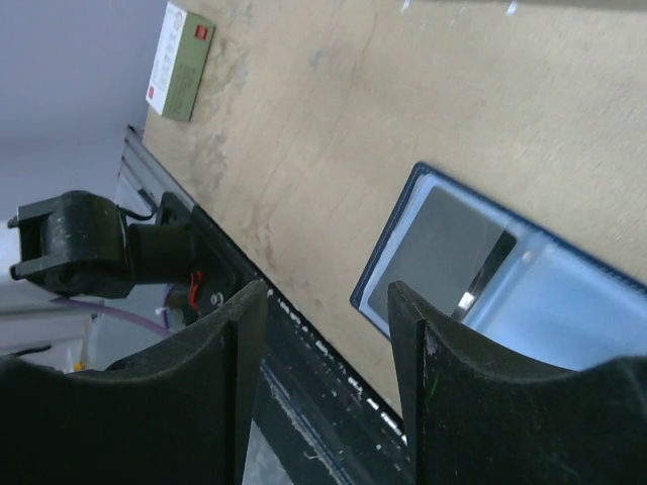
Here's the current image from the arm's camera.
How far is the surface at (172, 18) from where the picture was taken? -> About 16.4 inches.
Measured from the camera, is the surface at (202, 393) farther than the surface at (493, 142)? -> No.
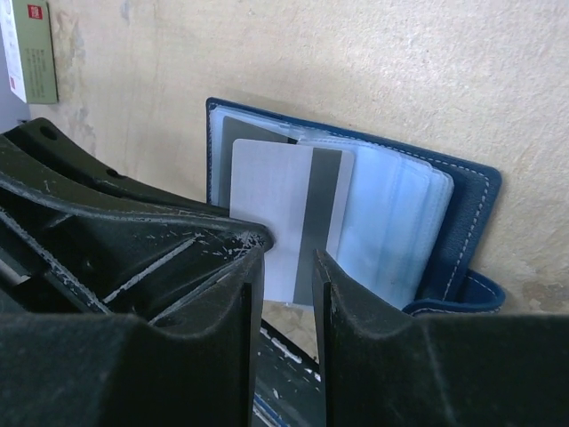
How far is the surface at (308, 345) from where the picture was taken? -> About 8.5 inches.
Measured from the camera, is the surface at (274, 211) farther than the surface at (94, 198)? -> Yes.
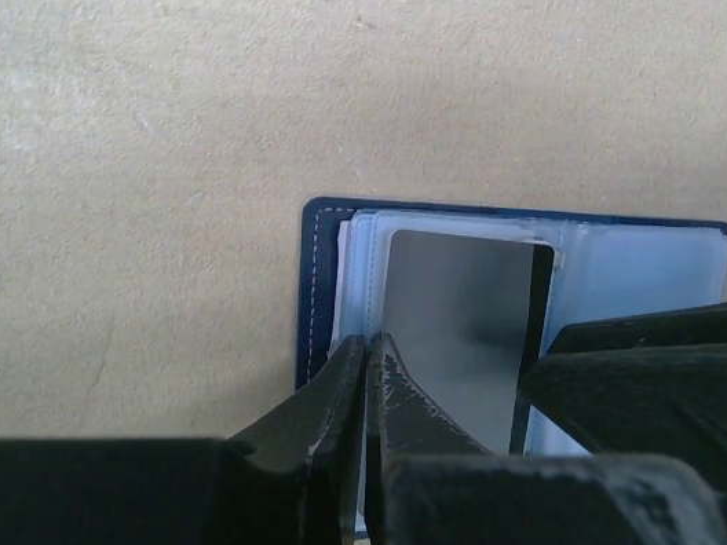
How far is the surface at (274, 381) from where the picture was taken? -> About 6.2 inches.
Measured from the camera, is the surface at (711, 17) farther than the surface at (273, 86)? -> Yes.
